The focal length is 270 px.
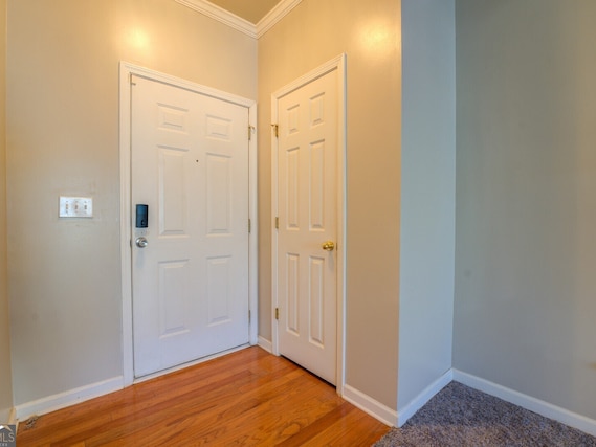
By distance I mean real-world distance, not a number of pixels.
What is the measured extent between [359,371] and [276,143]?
5.60 ft

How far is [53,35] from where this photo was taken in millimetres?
1484

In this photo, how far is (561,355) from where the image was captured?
1.56 metres

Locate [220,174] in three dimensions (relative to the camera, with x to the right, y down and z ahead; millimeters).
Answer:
(-631, -398, 2154)

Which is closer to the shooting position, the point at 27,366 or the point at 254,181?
the point at 27,366

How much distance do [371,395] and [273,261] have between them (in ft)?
3.67

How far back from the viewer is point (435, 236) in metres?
1.75

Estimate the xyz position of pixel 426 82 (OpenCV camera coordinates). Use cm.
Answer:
(76, -84, 165)

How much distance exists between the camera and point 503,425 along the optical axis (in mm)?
1514

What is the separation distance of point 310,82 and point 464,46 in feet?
3.44

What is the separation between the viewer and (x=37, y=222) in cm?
144

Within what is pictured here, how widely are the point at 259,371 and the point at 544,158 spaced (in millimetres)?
2248

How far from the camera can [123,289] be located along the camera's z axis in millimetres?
1713

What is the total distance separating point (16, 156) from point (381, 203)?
6.58 feet

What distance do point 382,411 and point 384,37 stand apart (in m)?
2.06

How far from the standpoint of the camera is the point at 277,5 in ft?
6.89

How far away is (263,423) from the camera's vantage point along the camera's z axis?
58.0 inches

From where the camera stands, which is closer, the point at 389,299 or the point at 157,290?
the point at 389,299

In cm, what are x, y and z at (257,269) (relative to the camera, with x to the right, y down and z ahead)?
(-37, 41, 239)

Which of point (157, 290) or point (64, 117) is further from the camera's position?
point (157, 290)

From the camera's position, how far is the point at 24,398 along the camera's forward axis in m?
1.42
